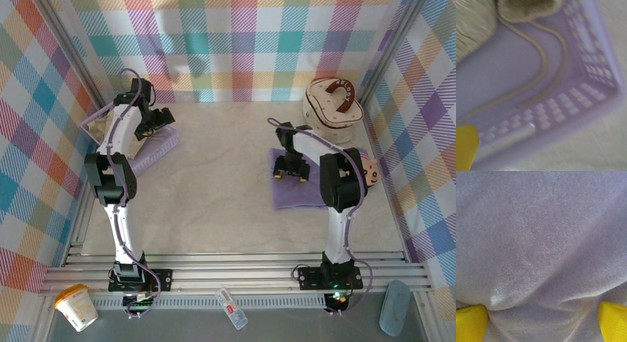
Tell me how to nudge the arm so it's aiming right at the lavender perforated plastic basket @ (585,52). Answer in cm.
2.9 cm right; 0.0 cm up
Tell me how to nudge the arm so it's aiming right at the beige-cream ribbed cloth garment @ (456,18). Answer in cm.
8.8 cm left; 5.0 cm up
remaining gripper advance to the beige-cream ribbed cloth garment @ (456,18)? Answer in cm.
7.7 cm
